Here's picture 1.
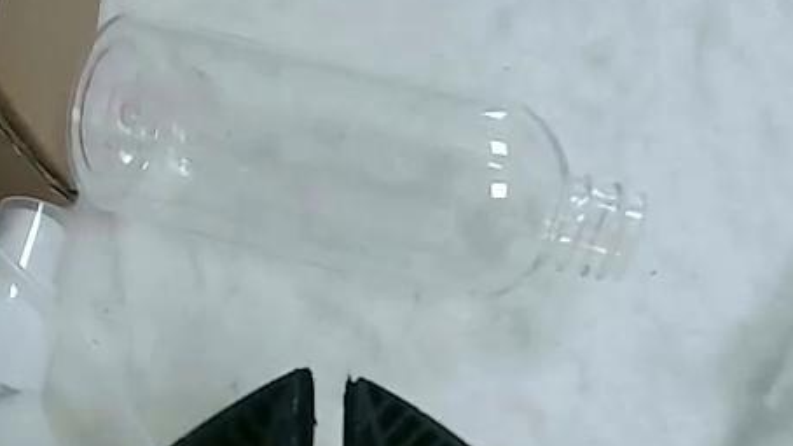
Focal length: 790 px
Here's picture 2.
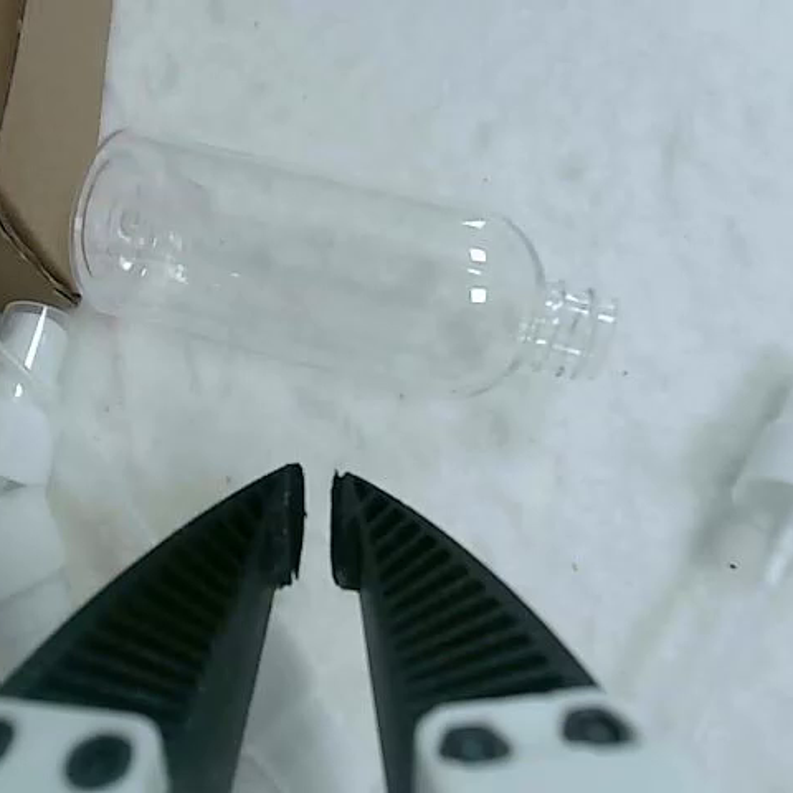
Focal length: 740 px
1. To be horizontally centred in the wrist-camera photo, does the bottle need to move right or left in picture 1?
Right
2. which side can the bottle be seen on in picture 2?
Left
